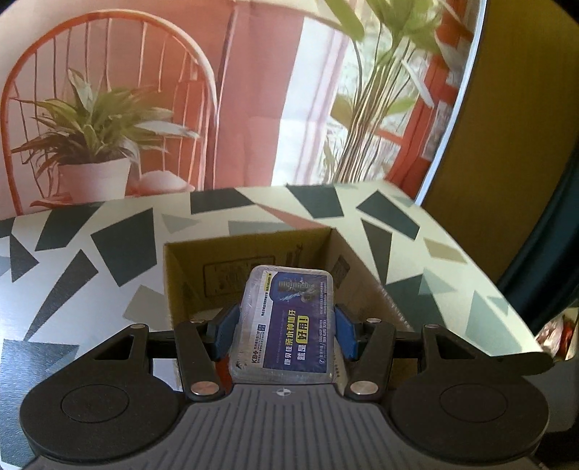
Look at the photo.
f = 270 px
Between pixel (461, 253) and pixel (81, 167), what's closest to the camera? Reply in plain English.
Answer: That's pixel (81, 167).
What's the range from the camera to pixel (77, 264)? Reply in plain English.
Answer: I'd estimate 26.6 centimetres.
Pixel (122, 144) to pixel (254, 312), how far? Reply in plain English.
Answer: roughly 37.1 centimetres
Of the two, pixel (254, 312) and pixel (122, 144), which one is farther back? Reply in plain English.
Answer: Pixel (122, 144).
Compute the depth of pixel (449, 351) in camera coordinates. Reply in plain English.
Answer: The camera is 7.5 centimetres from pixel (449, 351).
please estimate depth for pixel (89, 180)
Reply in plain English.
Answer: 35.2 centimetres.
